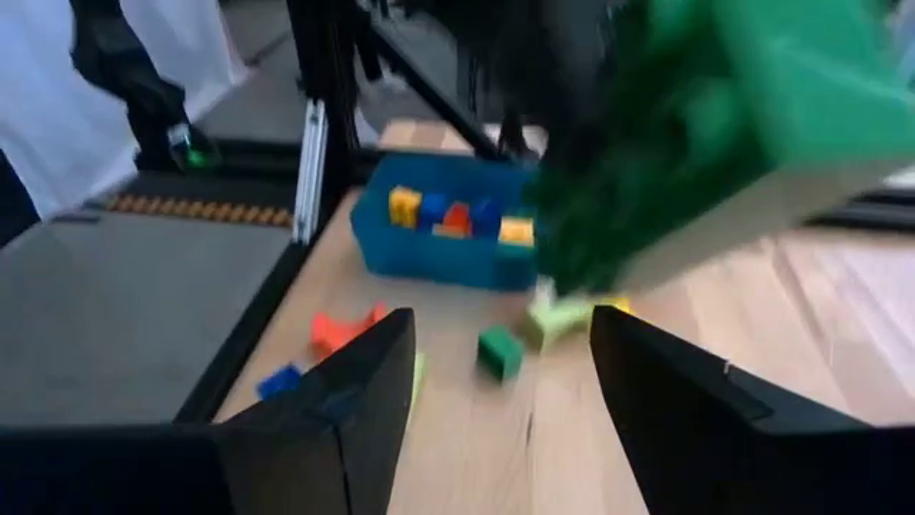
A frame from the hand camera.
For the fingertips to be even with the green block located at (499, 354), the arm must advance 21 cm.
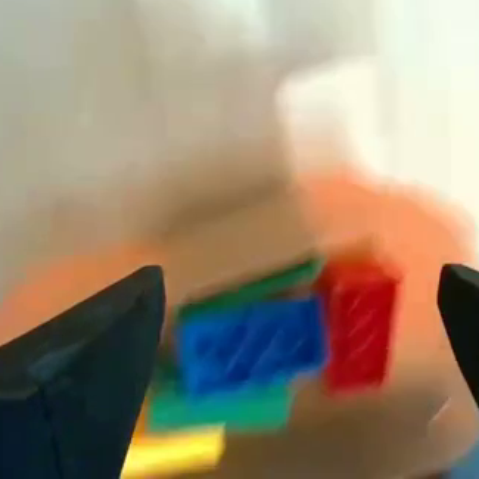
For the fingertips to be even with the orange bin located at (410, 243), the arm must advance 12 cm.
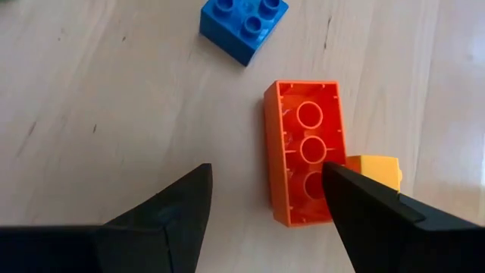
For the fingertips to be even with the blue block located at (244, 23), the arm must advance 3 cm.
